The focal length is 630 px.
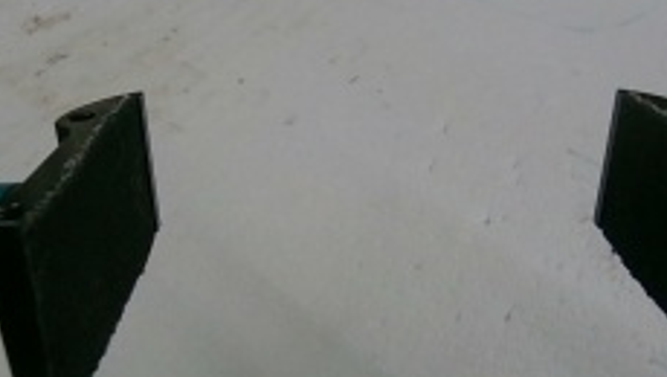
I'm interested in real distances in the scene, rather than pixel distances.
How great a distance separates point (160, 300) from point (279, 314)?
3.6cm

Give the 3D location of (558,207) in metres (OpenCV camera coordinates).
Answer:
(0.071, 0.006, 0.200)

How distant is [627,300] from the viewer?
178 mm

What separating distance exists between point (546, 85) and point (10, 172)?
198 millimetres

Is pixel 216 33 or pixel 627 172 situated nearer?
pixel 627 172

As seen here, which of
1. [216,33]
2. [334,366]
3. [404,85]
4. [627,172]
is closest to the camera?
[627,172]

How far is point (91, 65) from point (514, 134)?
0.564 ft

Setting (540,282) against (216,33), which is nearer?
(540,282)

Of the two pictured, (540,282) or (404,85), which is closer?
(540,282)

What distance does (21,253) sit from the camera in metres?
0.070

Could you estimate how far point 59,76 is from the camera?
0.255 metres

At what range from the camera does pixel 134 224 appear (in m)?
0.104

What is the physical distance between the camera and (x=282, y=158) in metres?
0.219

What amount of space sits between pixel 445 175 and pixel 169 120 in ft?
0.339

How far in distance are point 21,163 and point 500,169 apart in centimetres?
16.8

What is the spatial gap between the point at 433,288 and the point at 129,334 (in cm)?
8.7

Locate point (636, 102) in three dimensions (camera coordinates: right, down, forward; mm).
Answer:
(48, -14, 100)

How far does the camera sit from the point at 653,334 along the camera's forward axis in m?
0.171

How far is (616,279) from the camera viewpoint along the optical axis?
18.2cm

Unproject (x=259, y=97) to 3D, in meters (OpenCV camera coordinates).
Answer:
(-0.028, -0.035, 0.241)

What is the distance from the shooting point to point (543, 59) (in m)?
0.247

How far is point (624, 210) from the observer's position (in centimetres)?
10.5

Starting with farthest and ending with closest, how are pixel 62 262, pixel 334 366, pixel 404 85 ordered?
pixel 404 85, pixel 334 366, pixel 62 262
